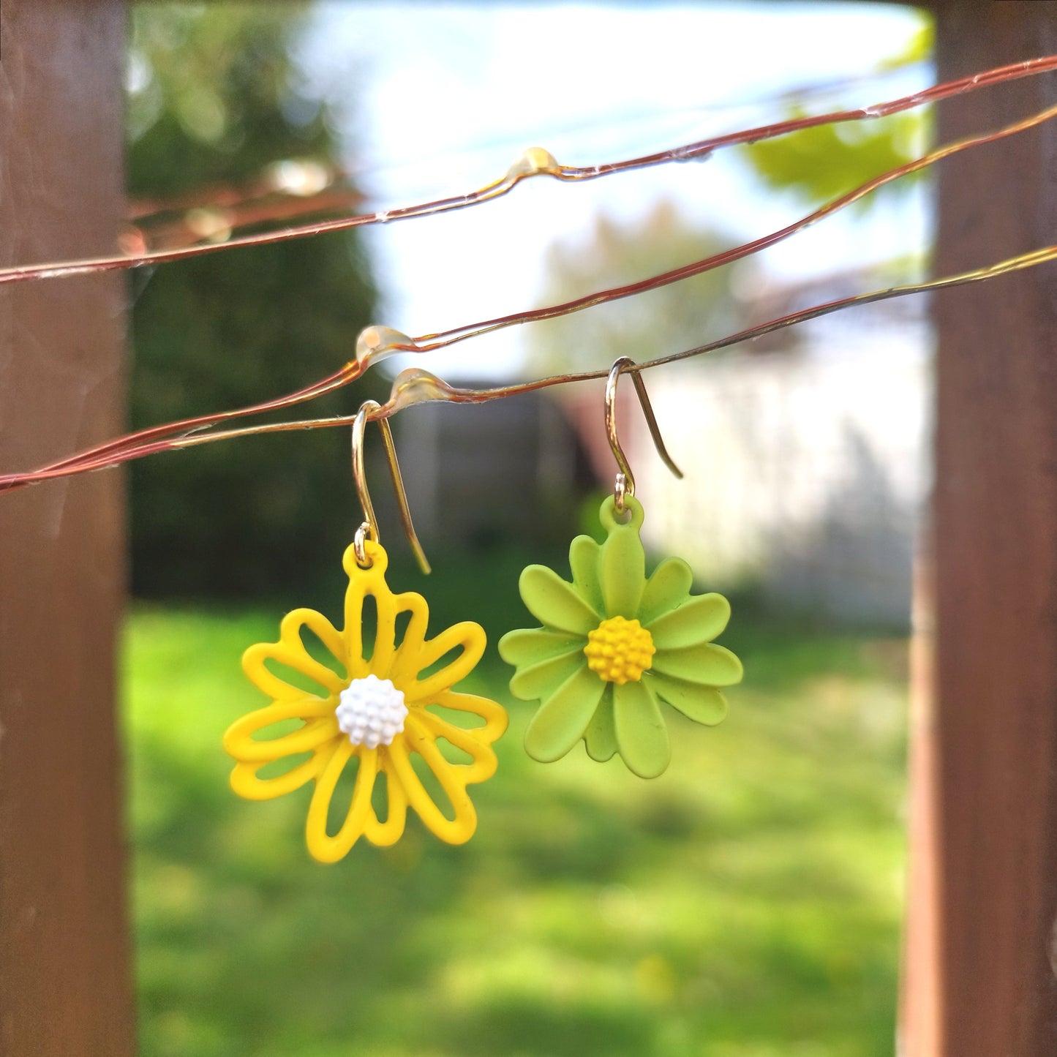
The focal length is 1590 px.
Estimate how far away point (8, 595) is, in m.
0.162
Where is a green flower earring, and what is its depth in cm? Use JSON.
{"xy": [619, 636], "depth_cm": 15.0}
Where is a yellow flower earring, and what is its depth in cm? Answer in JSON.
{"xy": [367, 702], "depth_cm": 14.4}
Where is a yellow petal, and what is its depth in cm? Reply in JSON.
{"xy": [355, 805], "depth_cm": 14.8}
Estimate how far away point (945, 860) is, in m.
0.193
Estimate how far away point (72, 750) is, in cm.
17.4
